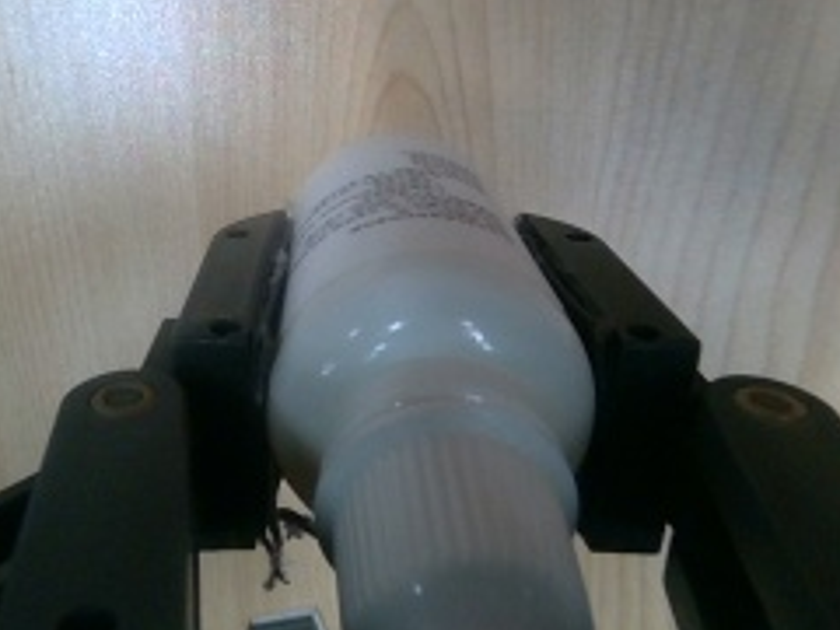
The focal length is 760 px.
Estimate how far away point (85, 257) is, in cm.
18.2
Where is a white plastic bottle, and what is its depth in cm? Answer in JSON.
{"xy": [432, 386], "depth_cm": 6.7}
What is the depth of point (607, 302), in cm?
8.1
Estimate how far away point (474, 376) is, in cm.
6.8
